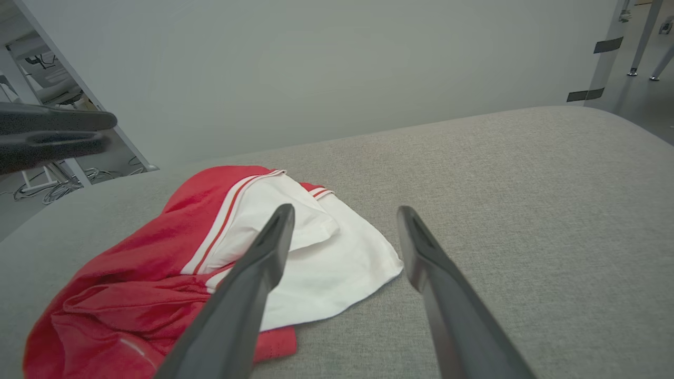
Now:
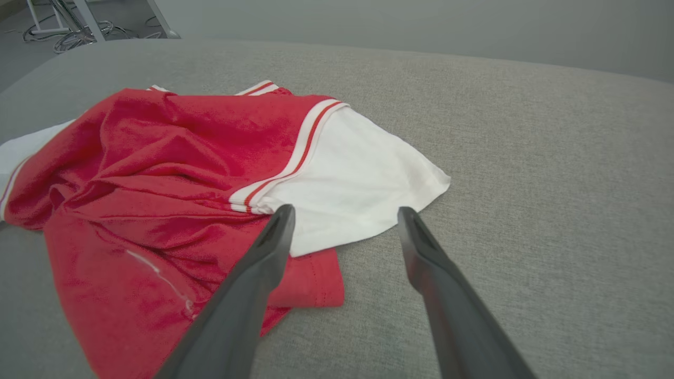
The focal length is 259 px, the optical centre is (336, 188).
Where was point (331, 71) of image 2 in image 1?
[277, 167]
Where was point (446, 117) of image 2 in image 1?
[366, 178]
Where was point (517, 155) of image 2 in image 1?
[423, 192]
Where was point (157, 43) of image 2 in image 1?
[137, 177]
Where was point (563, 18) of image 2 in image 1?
[450, 86]
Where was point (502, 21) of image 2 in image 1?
[408, 99]
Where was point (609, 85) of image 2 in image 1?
[488, 123]
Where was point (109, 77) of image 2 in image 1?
[94, 213]
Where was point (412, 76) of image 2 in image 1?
[339, 156]
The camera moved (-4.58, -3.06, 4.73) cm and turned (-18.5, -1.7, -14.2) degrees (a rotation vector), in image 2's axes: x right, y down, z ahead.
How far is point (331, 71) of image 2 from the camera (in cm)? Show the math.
In image 1: (277, 167)
Lens distortion: small
Without the rotation = (277, 167) rotated by (18.5, 1.7, 14.2) degrees = (298, 64)
Shift in x = 298 − 331 = -33 px
Pixels from centre = 298 − 336 = -38 px
Depth = (focal length × move right − pixels from centre × move ahead) / shift = (259 × (-4.58) − (-38) × 4.73) / (-33) = (-1186.22 − (-179.74)) / (-33) = -1006.48 / (-33) = 30.5 cm
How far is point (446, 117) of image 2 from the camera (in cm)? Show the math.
In image 1: (366, 178)
Lens distortion: small
Without the rotation = (366, 178) rotated by (18.5, 1.7, 14.2) degrees = (388, 100)
Shift in x = 388 − 446 = -58 px
Pixels from centre = 388 − 336 = 52 px
Depth = (focal length × move right − pixels from centre × move ahead) / shift = (259 × (-4.58) − 52 × 4.73) / (-58) = (-1186.22 − 245.96) / (-58) = -1432.18 / (-58) = 24.7 cm
